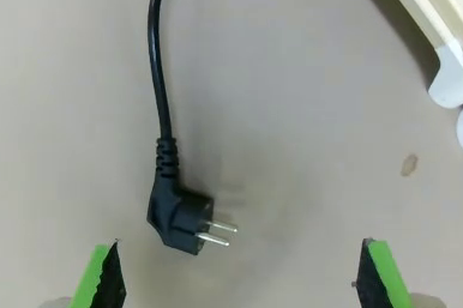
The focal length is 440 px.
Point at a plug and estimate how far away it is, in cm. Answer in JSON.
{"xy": [179, 213], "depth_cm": 23.9}
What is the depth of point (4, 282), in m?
0.262
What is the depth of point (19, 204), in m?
0.263
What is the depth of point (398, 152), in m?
0.273
